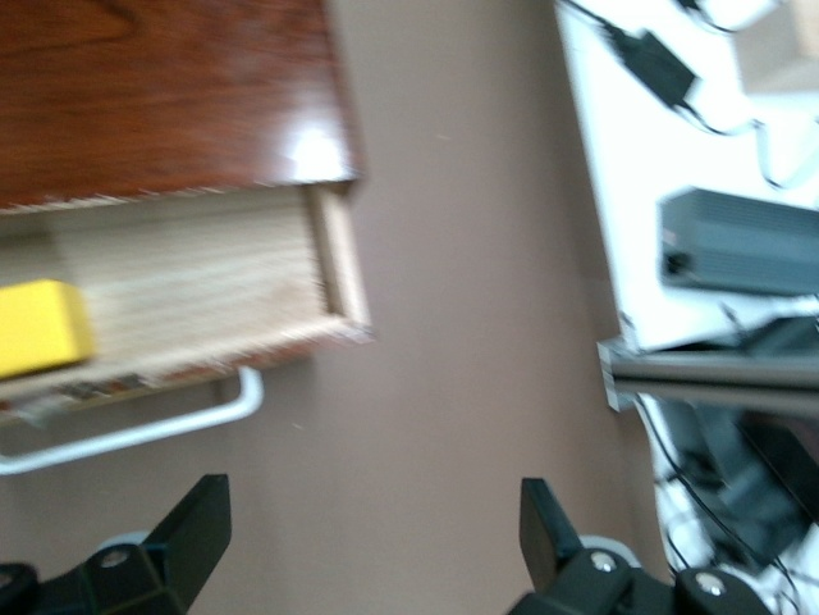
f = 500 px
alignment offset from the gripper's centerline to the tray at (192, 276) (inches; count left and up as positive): [5.9, 2.4]
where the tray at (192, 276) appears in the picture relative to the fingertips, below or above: above
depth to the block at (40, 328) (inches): 11.4
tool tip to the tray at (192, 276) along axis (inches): 8.2
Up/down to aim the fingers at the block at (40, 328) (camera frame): up
